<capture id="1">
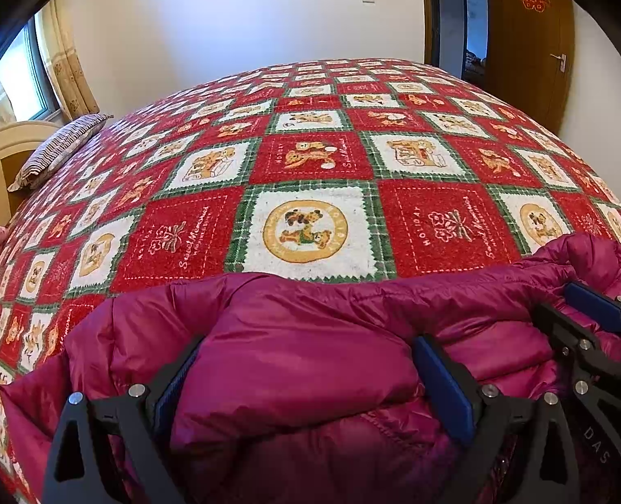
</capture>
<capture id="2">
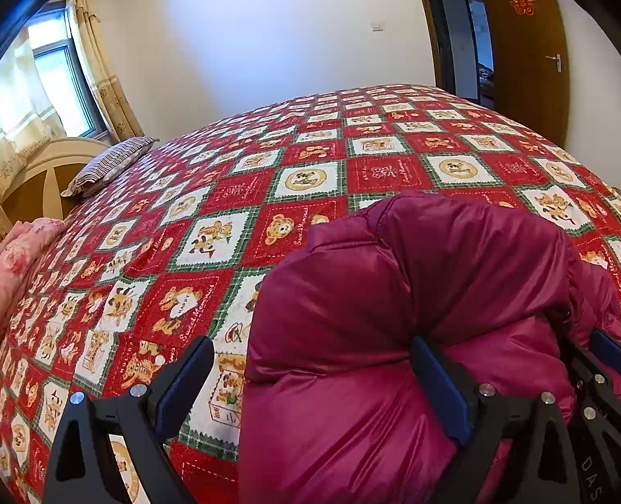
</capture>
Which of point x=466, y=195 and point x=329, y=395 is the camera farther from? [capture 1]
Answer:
Point x=466, y=195.
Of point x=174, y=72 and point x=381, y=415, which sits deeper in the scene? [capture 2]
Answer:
Point x=174, y=72.
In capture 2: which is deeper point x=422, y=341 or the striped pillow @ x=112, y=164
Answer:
The striped pillow @ x=112, y=164.
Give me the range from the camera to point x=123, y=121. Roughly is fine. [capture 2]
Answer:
128 centimetres.
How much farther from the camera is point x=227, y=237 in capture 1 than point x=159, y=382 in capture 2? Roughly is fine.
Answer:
9 centimetres.
